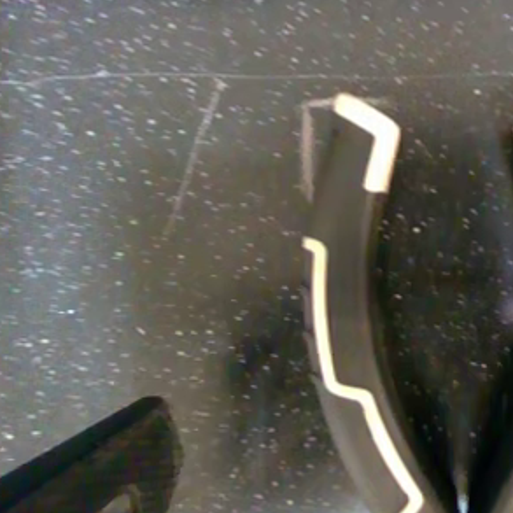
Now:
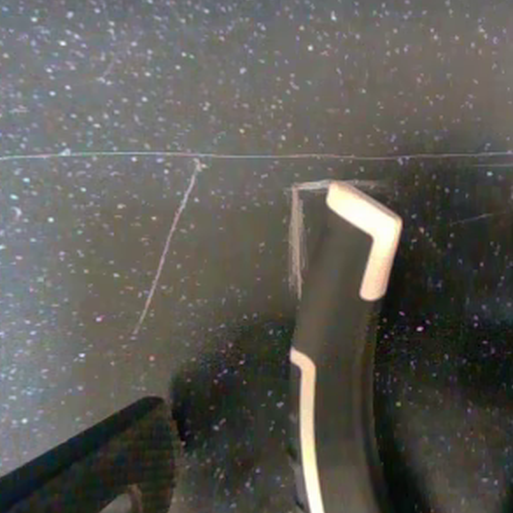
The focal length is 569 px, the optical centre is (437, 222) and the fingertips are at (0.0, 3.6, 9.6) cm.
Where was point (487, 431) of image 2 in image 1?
[477, 321]
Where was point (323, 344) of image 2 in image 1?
[333, 229]
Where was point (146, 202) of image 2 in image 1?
[173, 117]
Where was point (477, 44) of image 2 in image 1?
out of view
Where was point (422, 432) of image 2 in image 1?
[420, 322]
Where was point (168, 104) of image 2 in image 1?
[193, 30]
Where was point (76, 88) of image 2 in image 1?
[111, 16]
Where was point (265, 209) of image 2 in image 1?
[279, 123]
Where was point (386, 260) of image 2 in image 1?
[386, 158]
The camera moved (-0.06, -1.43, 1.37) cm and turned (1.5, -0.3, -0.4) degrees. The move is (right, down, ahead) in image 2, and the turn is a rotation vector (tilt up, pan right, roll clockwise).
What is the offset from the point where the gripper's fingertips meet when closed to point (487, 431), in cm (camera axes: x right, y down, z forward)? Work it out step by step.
Match in image 1: (477, 321)
Lens distortion: small
Corrected for the turn = (477, 321) rotated by (-1.5, 0.3, 0.4) degrees = (479, 337)
Disparity in y = 337 - 431 = -94 px
Pixels from centre = 337 - 222 = 115 px
Depth = (focal length × move down - pixels from centre × move ahead) / disparity = (569 × (-1.43) - 115 × 1.37) / (-94) = (-813.67 - 157.55) / (-94) = -971.22 / (-94) = 10.3 cm
Right of the camera = (x - centre x) × depth / focal length = (487 - 437) × 10.3 / 569 = 0.9 cm
Down from the camera = (y - centre y) × depth / focal length = (431 - 222) × 10.3 / 569 = 3.8 cm
Offset = (right, down, depth) - fingertips = (0.9, 3.8, 10.3) - (0.0, 3.6, 9.6) = (0.9, 0.2, 0.7) cm
Would the fingertips close on that exact spot? maybe
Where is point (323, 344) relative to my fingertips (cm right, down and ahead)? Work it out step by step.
Match in image 1: (333, 229)
Lens distortion: small
Corrected for the turn = (333, 229) rotated by (-1.5, 0.3, 0.4) degrees = (336, 243)
Disparity in y = 243 - 344 = -101 px
Pixels from centre = 243 - 222 = 21 px
Depth = (focal length × move down - pixels from centre × move ahead) / disparity = (569 × (-1.43) - 21 × 1.37) / (-101) = (-813.67 - 28.77) / (-101) = -842.44 / (-101) = 8.3 cm
Right of the camera = (x - centre x) × depth / focal length = (323 - 437) × 8.3 / 569 = -1.7 cm
Down from the camera = (y - centre y) × depth / focal length = (344 - 222) × 8.3 / 569 = 1.8 cm
Offset = (right, down, depth) - fingertips = (-1.7, 1.8, 8.3) - (0.0, 3.6, 9.6) = (-1.7, -1.8, -1.3) cm
Would the fingertips close on that exact spot? no
